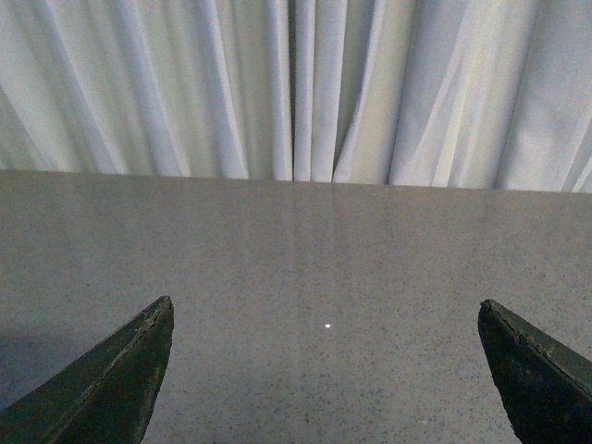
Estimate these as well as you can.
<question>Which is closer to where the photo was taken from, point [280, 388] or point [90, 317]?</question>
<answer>The nearer one is point [280, 388].</answer>
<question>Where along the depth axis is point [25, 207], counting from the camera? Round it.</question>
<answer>About 0.64m from the camera.</answer>
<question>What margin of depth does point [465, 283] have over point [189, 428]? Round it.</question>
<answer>Point [465, 283] sits 0.14m further back.</answer>
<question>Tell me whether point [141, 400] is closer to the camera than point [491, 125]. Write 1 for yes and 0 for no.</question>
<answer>1</answer>
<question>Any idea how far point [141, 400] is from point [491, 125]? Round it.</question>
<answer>0.67m or so.</answer>
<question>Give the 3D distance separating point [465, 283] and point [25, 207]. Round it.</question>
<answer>They're about 0.72m apart.</answer>
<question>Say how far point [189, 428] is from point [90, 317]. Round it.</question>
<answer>Around 0.19m.</answer>
